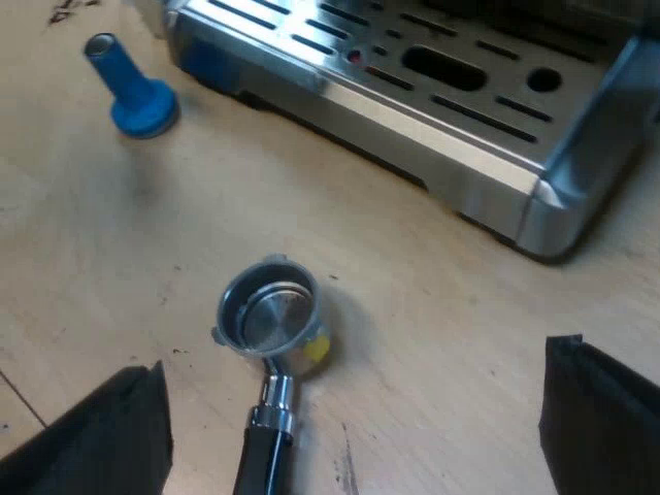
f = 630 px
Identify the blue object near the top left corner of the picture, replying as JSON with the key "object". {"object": "blue coffee tamper"}
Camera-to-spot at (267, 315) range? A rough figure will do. 36 centimetres
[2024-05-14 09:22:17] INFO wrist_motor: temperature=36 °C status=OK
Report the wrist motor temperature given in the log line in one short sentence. The wrist motor temperature is 36 °C.
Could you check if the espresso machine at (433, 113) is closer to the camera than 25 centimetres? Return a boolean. false
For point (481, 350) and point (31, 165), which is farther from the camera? point (31, 165)
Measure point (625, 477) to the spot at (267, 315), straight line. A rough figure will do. 29 centimetres
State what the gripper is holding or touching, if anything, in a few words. Nothing; the gripper is empty.
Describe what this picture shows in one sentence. A portafilter with a dark handle lies on a wooden table near a blue tamper-like object and the metal base of an espresso machine, with dark gripper fingers at the lower edges.
